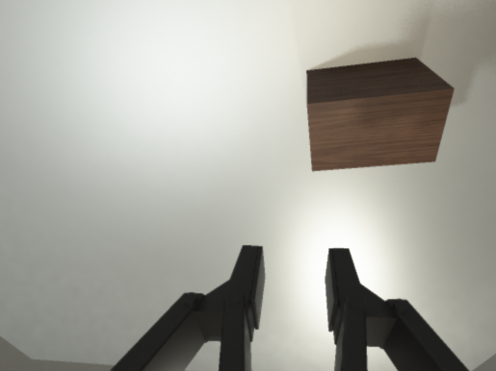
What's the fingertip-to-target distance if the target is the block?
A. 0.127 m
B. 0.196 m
A. 0.127 m
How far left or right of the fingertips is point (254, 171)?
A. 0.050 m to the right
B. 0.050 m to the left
B. 0.050 m to the left
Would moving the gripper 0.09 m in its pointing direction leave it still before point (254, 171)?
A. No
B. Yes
B. Yes
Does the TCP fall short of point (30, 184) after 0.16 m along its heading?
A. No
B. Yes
B. Yes
